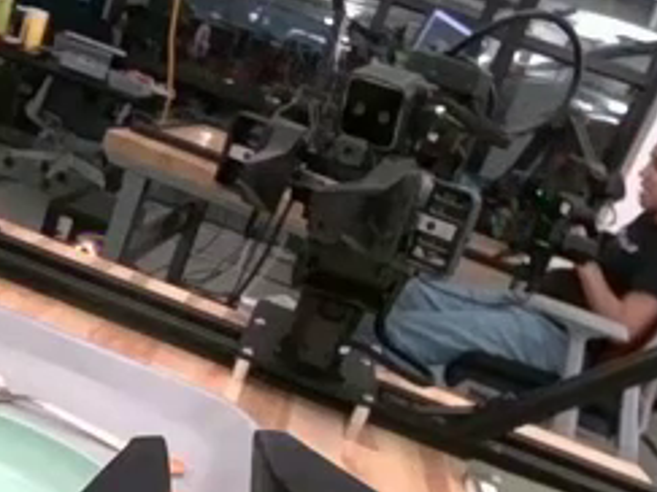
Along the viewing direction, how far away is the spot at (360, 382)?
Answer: It's 0.76 meters away.
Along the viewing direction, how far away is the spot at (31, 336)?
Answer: It's 0.61 meters away.
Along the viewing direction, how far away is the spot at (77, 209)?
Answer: It's 2.86 meters away.
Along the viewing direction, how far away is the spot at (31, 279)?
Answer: It's 0.77 meters away.
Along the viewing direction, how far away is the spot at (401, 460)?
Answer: It's 0.72 meters away.
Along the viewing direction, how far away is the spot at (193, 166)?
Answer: It's 2.02 meters away.
